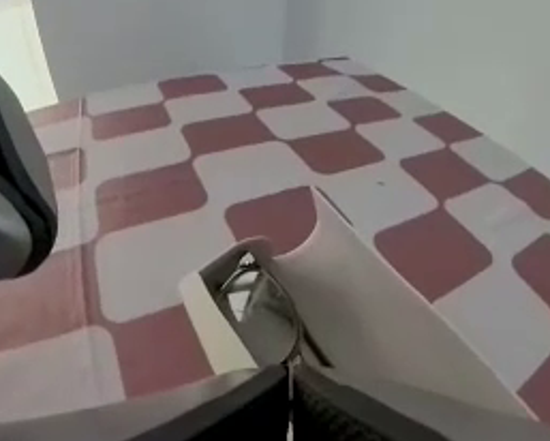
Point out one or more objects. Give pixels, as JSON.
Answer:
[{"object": "glasses", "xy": [251, 292]}]

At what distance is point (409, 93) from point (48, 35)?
3.863 ft

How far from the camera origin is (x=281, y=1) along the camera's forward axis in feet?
4.210

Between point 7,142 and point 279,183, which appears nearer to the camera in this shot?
point 7,142

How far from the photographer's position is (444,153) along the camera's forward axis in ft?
1.052

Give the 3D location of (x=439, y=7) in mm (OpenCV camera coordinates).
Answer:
(482, -626, 772)

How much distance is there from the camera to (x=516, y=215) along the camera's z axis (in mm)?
255

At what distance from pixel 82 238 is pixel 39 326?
2.72 inches

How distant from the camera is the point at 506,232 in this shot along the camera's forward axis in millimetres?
239

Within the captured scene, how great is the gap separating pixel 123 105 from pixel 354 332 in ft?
1.166

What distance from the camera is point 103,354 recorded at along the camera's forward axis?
0.522 feet

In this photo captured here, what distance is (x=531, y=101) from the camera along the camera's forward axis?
67.4cm

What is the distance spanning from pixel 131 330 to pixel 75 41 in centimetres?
123.1

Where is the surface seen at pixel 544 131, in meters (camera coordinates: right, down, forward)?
(0.706, -0.227, 0.674)

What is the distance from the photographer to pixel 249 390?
94mm

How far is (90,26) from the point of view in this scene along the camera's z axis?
959mm

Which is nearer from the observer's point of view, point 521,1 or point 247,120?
point 247,120

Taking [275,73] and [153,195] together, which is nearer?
[153,195]
